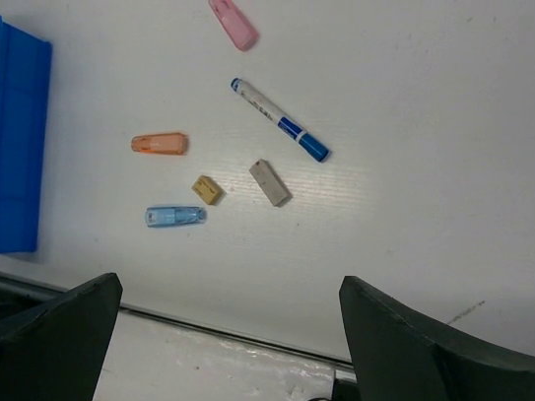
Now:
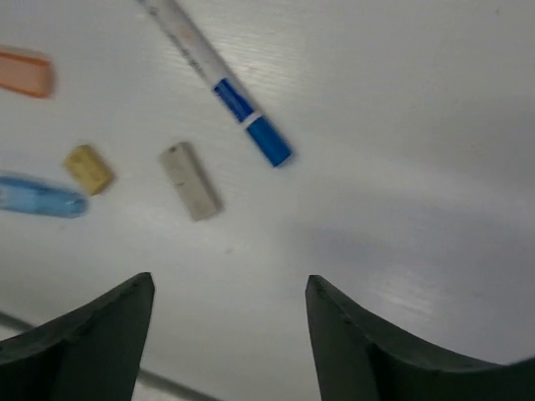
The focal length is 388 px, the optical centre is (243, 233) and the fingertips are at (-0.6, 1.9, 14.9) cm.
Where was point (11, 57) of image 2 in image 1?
[163, 135]
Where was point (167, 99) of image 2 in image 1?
[251, 137]
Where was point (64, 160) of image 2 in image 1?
[192, 185]
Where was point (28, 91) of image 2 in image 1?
[173, 151]
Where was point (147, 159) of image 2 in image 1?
[241, 175]
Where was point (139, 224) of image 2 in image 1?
[239, 218]
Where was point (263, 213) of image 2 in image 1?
[316, 192]
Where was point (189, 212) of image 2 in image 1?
[270, 200]
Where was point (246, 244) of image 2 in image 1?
[309, 216]
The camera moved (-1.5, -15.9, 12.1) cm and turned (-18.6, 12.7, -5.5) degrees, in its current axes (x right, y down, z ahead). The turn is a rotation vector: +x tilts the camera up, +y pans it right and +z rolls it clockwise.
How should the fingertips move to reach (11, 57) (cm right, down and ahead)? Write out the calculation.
In image 1: (163, 135)
Lens distortion: small
Corrected for the turn = (163, 135) rotated by (18.6, -12.7, 5.5) degrees = (64, -47)
Parallax in y = -47 − 57 = -104 px
Pixels from centre = -47 − 233 = -280 px
Depth = (focal length × move down − pixels from centre × move ahead) ÷ parallax = (388 × (-15.9) − (-280) × 12.1) ÷ (-104) = (-6169.2 − (-3388)) ÷ (-104) = -2781.2 ÷ (-104) = 26.7 cm
Right of the camera ≈ -16.2 cm
Down from the camera ≈ -12.3 cm
Offset = (right, down, depth) − fingertips = (-16.2, -12.3, 26.7) − (-0.6, 1.9, 14.9) = (-15.6, -14.2, 11.8) cm
Would closing now pinch that exact spot? no
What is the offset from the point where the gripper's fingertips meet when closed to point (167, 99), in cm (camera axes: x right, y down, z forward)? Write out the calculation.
In image 1: (251, 137)
Lens distortion: small
Corrected for the turn = (251, 137) rotated by (18.6, -12.7, 5.5) degrees = (176, -21)
Parallax in y = -21 − 99 = -120 px
Pixels from centre = -21 − 233 = -254 px
Depth = (focal length × move down − pixels from centre × move ahead) ÷ parallax = (388 × (-15.9) − (-254) × 12.1) ÷ (-120) = (-6169.2 − (-3073.4)) ÷ (-120) = -3095.8 ÷ (-120) = 25.8 cm
Right of the camera = (x − centre x) × depth ÷ focal length = (167 − 243) × 25.8 ÷ 388 = -5.1 cm
Down from the camera = (y − centre y) × depth ÷ focal length = (99 − 233) × 25.8 ÷ 388 = -8.9 cm
Offset = (right, down, depth) − fingertips = (-5.1, -8.9, 25.8) − (-0.6, 1.9, 14.9) = (-4.5, -10.8, 10.9) cm
Would closing now pinch that exact spot? no
